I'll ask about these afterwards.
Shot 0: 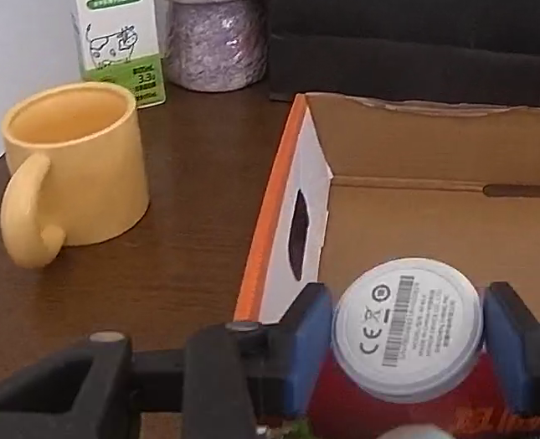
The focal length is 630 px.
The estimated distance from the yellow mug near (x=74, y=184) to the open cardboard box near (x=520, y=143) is 0.302 m.
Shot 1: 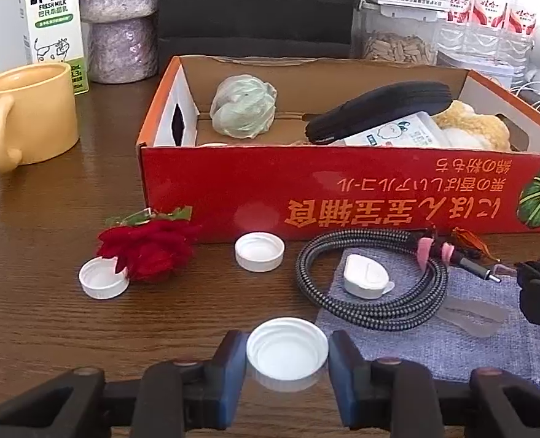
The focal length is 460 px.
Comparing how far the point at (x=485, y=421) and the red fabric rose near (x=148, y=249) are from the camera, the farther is the red fabric rose near (x=148, y=249).
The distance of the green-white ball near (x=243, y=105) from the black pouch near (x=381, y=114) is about 0.144 m.
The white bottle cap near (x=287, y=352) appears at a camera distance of 0.139 m.
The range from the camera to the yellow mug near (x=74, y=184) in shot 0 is 0.379 m.
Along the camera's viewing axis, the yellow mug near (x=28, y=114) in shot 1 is 0.367 m out.
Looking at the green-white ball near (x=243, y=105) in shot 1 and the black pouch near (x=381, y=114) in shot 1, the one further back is the green-white ball.
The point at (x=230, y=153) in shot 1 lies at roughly 0.258 m from the camera.
